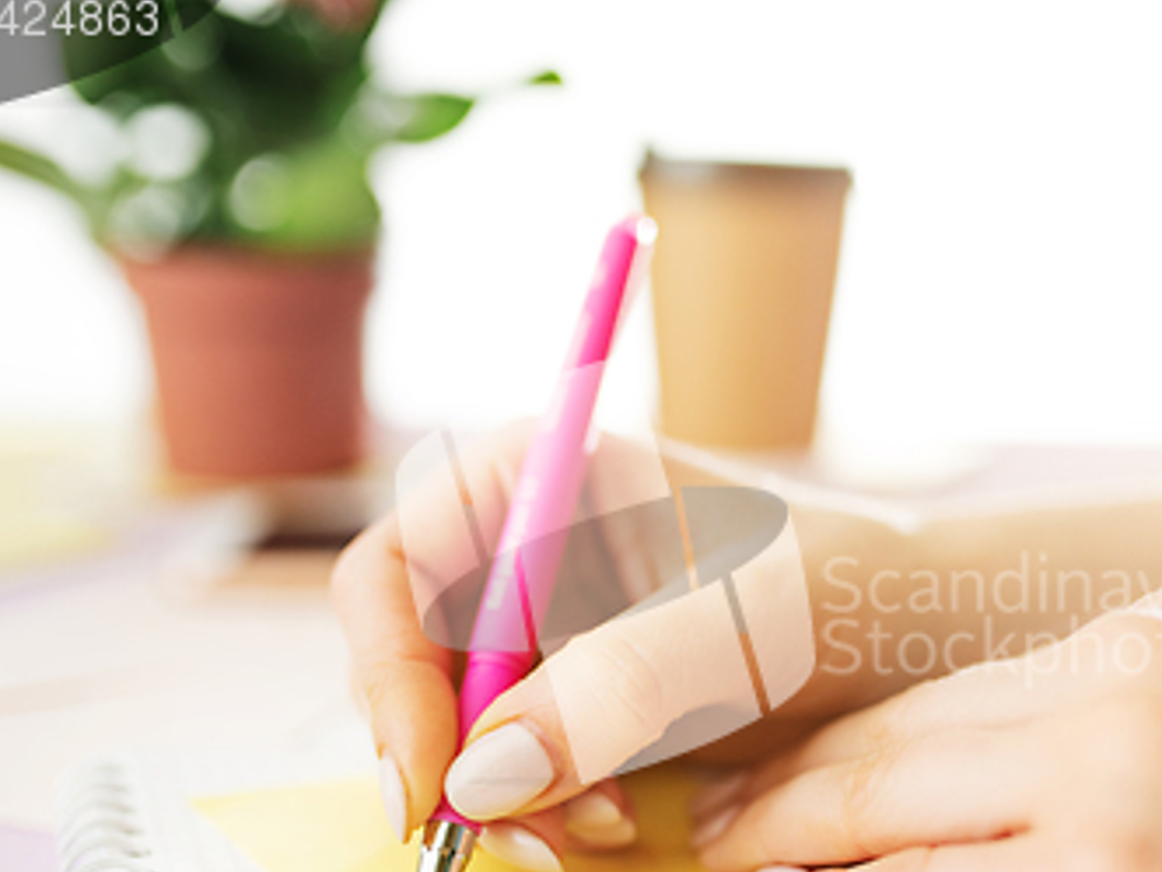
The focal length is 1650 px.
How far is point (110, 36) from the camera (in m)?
0.52
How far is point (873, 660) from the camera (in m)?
0.37
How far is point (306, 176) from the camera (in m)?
0.54
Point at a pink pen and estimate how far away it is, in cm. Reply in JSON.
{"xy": [530, 548], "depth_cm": 34.4}
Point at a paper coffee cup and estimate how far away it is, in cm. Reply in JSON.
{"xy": [743, 295], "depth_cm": 59.8}
